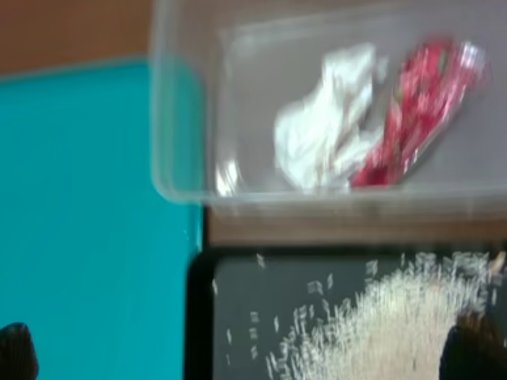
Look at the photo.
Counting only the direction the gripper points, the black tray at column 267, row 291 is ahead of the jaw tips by 207 mm.
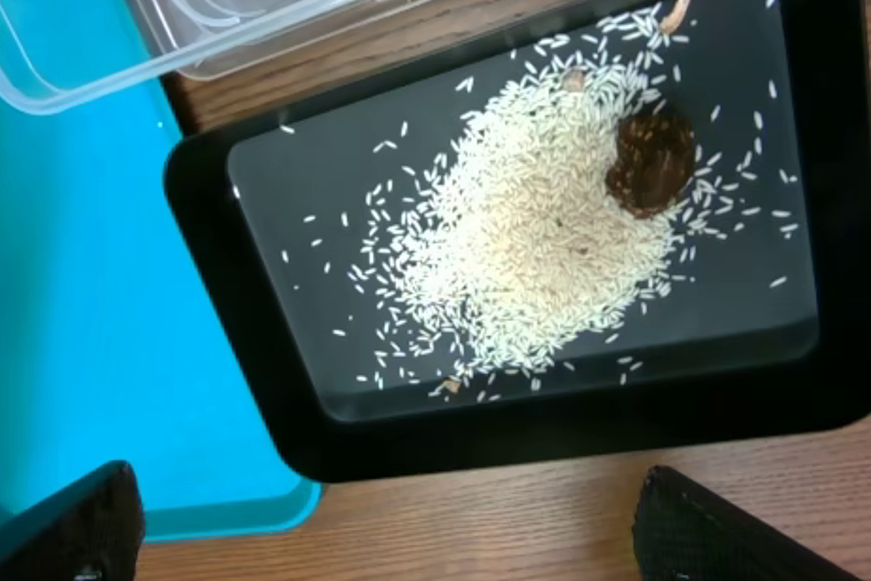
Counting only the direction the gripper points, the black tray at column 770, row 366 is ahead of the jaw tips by 165 mm.
